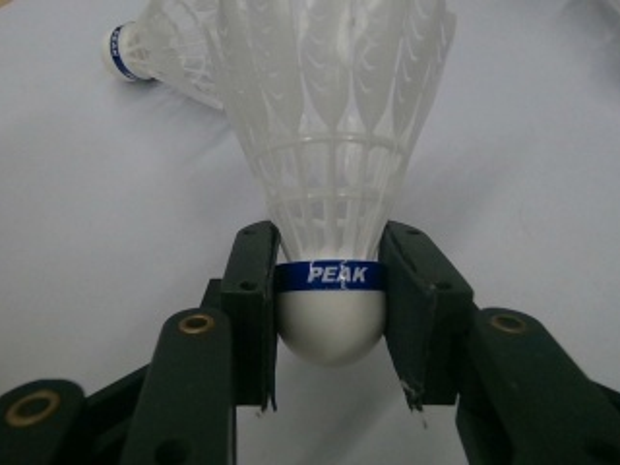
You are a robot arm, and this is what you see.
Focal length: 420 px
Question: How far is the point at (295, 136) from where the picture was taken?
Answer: 8.0 centimeters

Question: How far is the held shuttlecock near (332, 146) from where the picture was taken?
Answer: 8.0 centimeters

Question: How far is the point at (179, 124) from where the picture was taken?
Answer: 19.2 centimeters

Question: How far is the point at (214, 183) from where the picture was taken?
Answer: 17.2 centimeters

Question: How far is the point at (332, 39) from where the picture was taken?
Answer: 7.8 centimeters

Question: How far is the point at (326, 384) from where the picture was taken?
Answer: 12.7 centimeters

